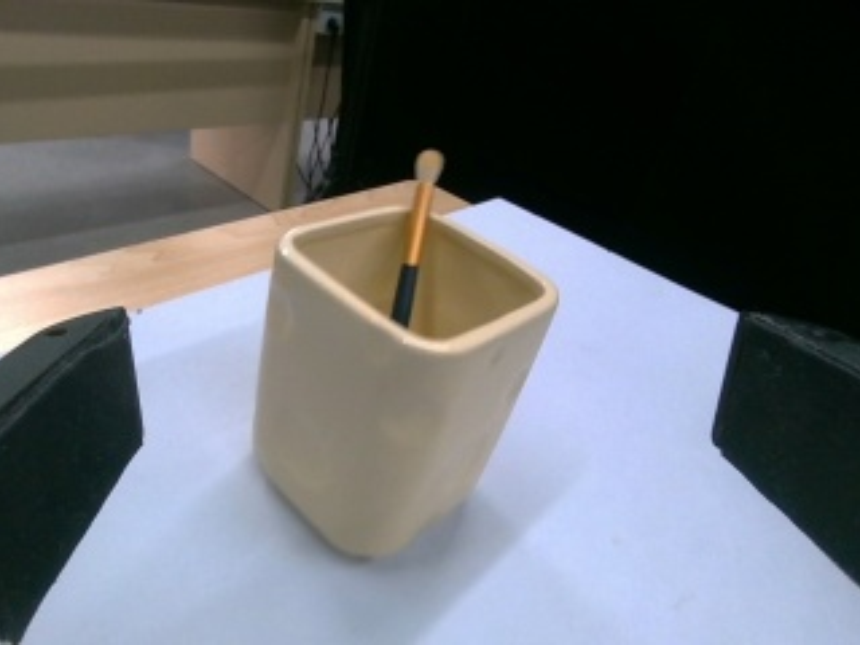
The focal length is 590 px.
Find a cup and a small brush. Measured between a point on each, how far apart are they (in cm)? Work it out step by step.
Cup: at (401, 374), depth ≈ 17.3 cm
Small brush: at (415, 235), depth ≈ 23.6 cm
Offset in the image plane ≈ 5.2 cm
Depth offset = 23.6 − 17.3 = 6.3 cm
Distance = √(offset in the image plane² + depth offset²) = √(5.2² + 6.3²) = 8.2 cm
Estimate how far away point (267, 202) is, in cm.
211.5
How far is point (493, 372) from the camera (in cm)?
19.3
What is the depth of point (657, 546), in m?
0.268
